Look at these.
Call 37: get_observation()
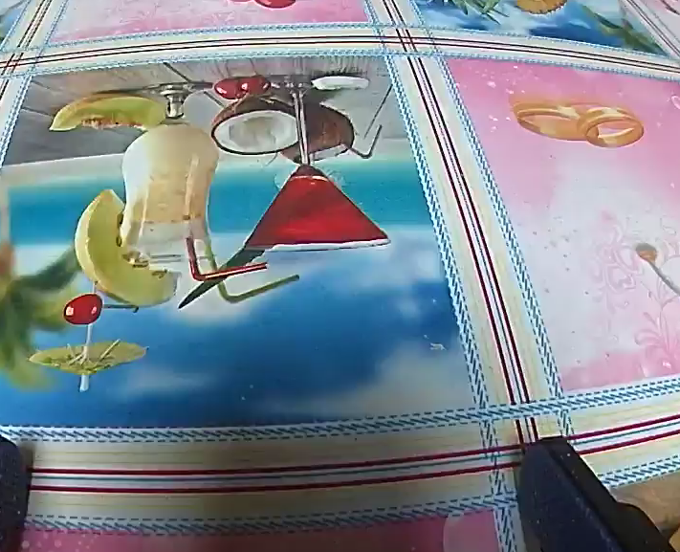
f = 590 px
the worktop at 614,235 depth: 157 millimetres.
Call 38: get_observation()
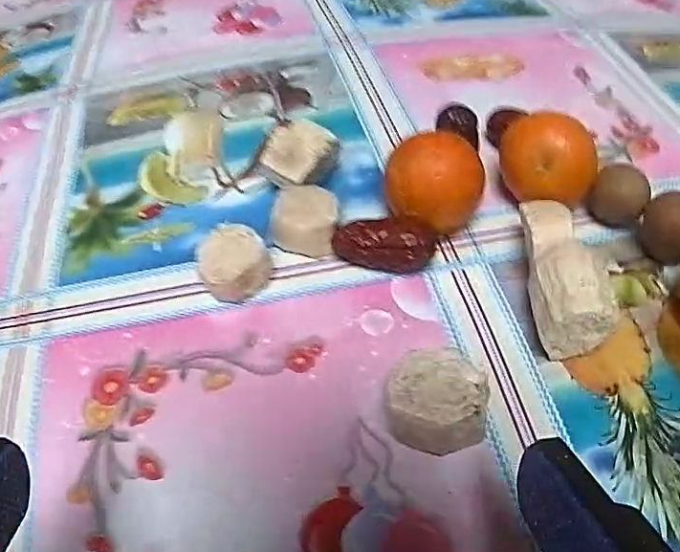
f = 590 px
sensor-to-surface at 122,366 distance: 163 millimetres.
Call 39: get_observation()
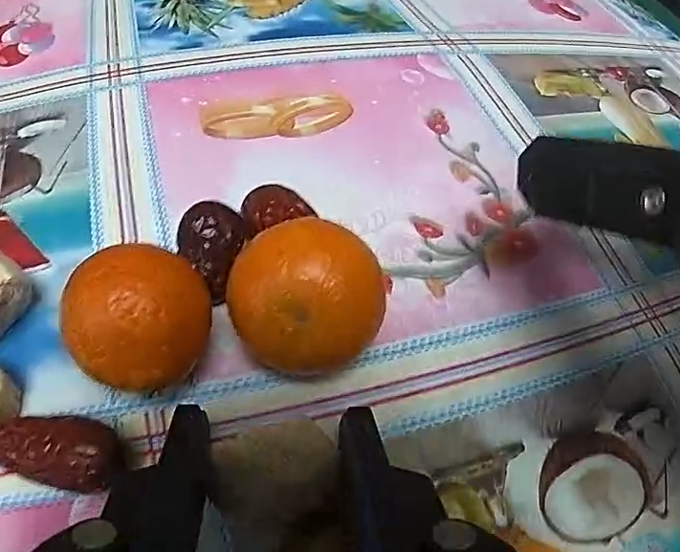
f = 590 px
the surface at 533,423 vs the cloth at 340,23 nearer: The surface at 533,423.
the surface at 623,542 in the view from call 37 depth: 75 millimetres.
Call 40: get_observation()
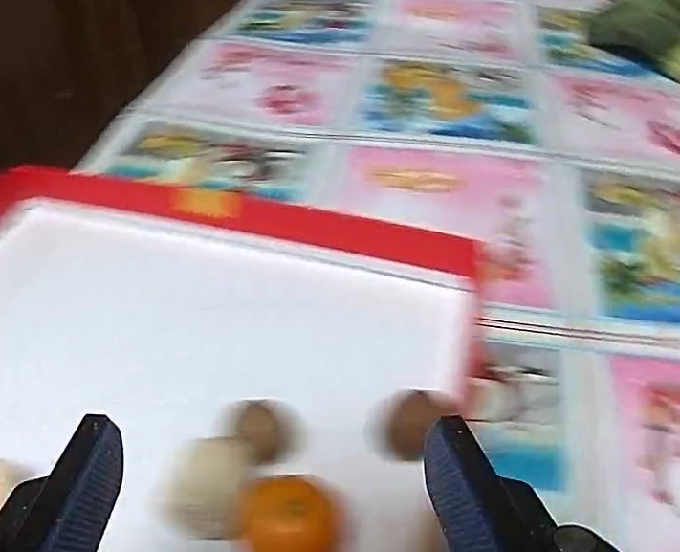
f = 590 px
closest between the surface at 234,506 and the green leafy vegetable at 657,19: The surface at 234,506.
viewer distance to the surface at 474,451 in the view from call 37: 117 millimetres.
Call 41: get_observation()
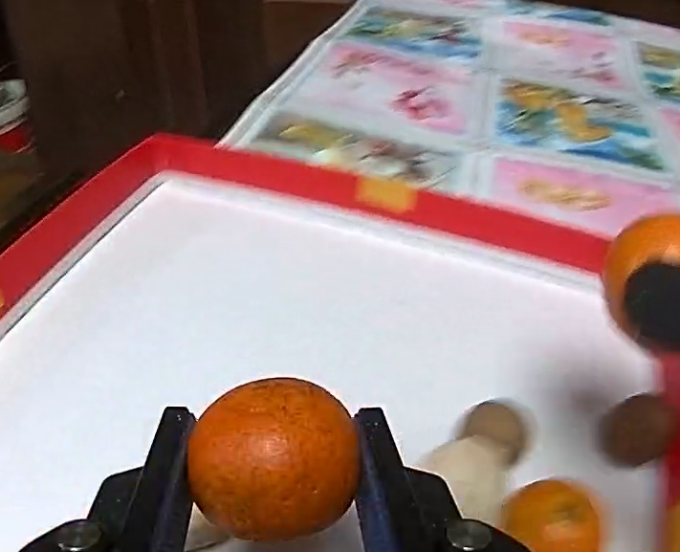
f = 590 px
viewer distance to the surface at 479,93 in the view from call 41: 430 millimetres.
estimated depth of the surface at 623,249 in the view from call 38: 190 millimetres.
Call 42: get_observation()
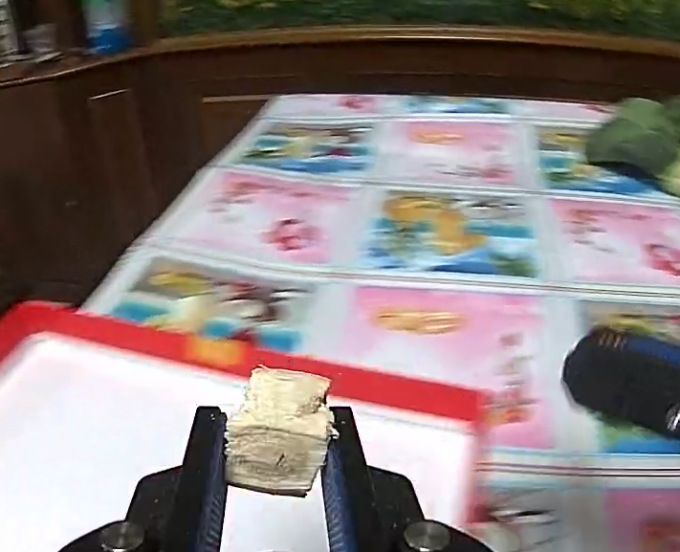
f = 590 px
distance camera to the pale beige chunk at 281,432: 105 millimetres.
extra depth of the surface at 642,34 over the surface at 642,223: 745 millimetres.
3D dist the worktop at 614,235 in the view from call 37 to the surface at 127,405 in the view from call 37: 136 millimetres.
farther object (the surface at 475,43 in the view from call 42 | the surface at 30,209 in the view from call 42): The surface at 30,209 in the view from call 42.
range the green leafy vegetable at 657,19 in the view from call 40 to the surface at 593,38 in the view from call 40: 68 millimetres.
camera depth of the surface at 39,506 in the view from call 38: 132 millimetres.
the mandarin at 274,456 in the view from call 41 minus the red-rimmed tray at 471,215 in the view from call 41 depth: -157 millimetres.
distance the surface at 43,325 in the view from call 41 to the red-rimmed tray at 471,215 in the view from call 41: 186 millimetres.
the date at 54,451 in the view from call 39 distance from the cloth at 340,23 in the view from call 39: 214 millimetres.
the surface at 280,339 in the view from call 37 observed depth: 129 millimetres.
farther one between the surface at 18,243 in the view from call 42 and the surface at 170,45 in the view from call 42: The surface at 18,243 in the view from call 42.
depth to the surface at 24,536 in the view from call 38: 126 millimetres.
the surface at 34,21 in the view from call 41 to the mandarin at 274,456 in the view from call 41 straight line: 1617 millimetres.
